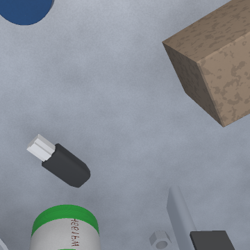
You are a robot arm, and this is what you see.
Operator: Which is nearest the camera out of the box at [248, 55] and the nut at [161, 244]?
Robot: the box
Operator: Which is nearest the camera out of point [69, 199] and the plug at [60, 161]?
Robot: the plug at [60, 161]
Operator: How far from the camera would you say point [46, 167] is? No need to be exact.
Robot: 19 cm
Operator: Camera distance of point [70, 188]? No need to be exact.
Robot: 21 cm
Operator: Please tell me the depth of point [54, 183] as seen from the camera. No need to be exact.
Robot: 21 cm
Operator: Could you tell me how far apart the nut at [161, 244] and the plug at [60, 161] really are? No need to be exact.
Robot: 13 cm
